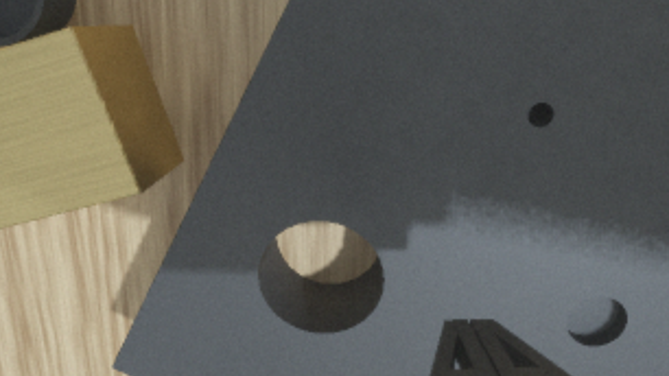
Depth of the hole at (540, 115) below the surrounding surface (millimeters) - 13 millimeters
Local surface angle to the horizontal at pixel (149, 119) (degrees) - 90 degrees
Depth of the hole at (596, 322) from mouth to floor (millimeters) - 6 millimeters
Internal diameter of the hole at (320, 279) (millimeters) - 39 millimeters
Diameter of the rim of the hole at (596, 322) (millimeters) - 18 millimeters
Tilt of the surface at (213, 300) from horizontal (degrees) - 0 degrees
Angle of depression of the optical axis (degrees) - 70 degrees
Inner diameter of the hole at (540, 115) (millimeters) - 7 millimeters
